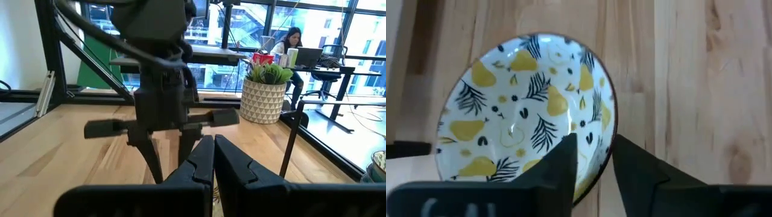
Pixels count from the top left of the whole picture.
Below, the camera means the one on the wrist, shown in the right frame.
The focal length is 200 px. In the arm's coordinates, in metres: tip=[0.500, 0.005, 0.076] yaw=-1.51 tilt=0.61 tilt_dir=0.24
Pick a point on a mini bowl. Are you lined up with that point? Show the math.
Mini bowl: at (524, 114)
Spot straight below the gripper: (598, 144)
Gap right in the picture: about -0.047 m
Gap up in the picture: about 0.020 m
Picture right, in the arm's axes = (cos(yaw), sin(yaw)) = (cos(-1.51), sin(-1.51)) = (0.061, -0.998)
Picture up, in the arm's axes = (-sin(yaw), cos(yaw)) = (0.998, 0.061)
Move = gap right * picture right + gap up * picture up = -0.047 * (0.061, -0.998) + 0.020 * (0.998, 0.061) = (0.017, 0.048) m
New position = tip + move = (0.500, 0.005) + (0.017, 0.048) = (0.517, 0.053) m
Length of the move = sqrt(0.017^2 + 0.048^2) = 0.051 m
Lined up (within 0.02 m)? 0.051 >= 0.02, so no
